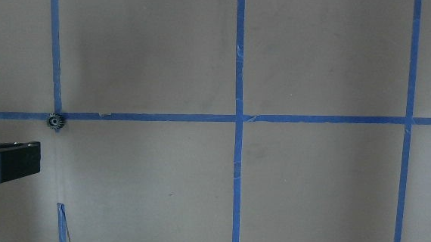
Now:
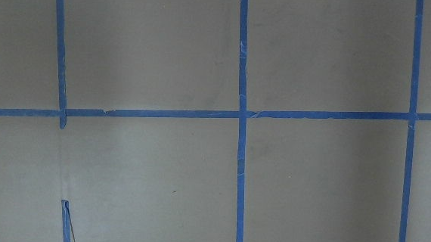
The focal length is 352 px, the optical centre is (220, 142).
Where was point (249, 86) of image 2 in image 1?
[246, 90]
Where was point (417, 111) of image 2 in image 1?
[414, 115]
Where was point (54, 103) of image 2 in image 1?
[49, 106]
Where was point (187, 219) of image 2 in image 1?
[183, 222]
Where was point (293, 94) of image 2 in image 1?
[289, 98]
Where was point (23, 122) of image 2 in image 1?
[18, 126]
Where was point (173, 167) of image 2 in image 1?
[169, 171]
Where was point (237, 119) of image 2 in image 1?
[234, 123]
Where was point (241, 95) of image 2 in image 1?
[238, 99]
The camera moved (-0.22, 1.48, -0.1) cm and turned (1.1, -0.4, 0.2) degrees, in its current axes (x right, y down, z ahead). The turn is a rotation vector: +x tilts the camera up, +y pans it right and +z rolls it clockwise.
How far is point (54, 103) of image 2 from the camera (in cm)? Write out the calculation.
Same point in image 1: (49, 106)
Lens distortion: small
Without the rotation = (49, 106) rotated by (-1.1, 0.4, -0.2) degrees = (52, 114)
Disparity in y = 114 - 103 = 11 px
Pixels from centre = 114 - 142 = -28 px
Depth = (focal length * move down - pixels from centre * move ahead) / disparity = (352 * 1.48 - (-28) * (-0.1)) / 11 = (520.96 - 2.8) / 11 = 518.16 / 11 = 47.1 cm
